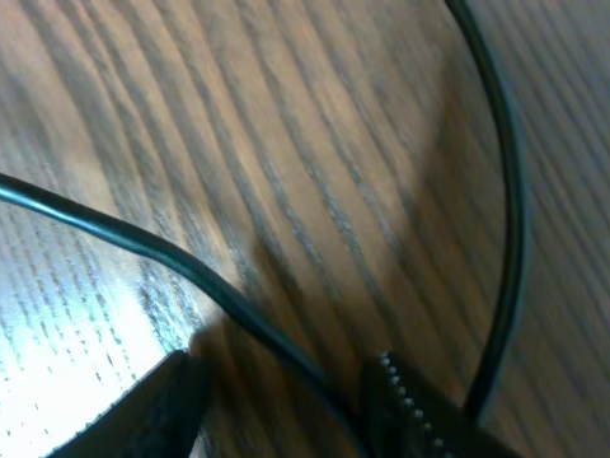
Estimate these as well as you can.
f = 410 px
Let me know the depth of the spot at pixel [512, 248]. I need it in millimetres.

108 mm

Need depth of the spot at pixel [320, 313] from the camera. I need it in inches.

4.0 in

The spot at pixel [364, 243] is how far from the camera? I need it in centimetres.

10.5 cm

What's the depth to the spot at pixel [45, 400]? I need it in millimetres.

94 mm

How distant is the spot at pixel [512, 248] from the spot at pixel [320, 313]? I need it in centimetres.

5.2 cm

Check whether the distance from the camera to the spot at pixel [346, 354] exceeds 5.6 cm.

Yes

